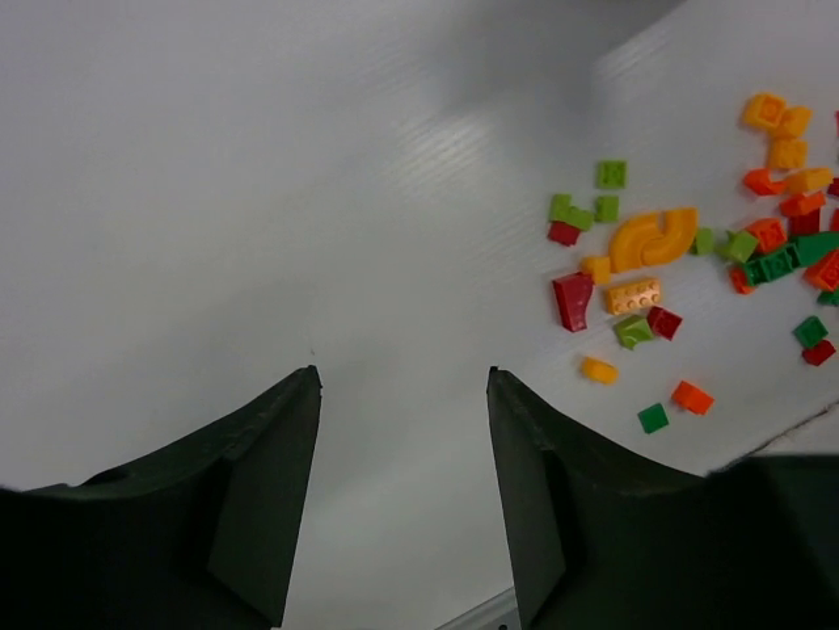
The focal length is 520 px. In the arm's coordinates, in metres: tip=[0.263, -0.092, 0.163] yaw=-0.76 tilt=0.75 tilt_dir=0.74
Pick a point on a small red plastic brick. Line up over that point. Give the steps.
Small red plastic brick: pixel (574, 288)
Where the gripper would land: (392, 313)
Gap right in the picture ≈ 0.107 m
Gap up in the picture ≈ 0.015 m
Picture right, in the arm's axes = (cos(yaw), sin(yaw)) = (cos(-0.76), sin(-0.76)) = (0.725, -0.689)
Picture up, in the arm's axes = (-sin(yaw), cos(yaw)) = (0.689, 0.725)
Move = gap right * picture right + gap up * picture up = 0.107 * (0.725, -0.689) + 0.015 * (0.689, 0.725) = (0.088, -0.063) m
Target = tip + move = (0.263, -0.092) + (0.088, -0.063) = (0.351, -0.155) m
Distance to move = sqrt(0.088^2 + (-0.063)^2) = 0.108 m
Lined up to begin with (within 0.02 m)? 0.108 >= 0.02, so no
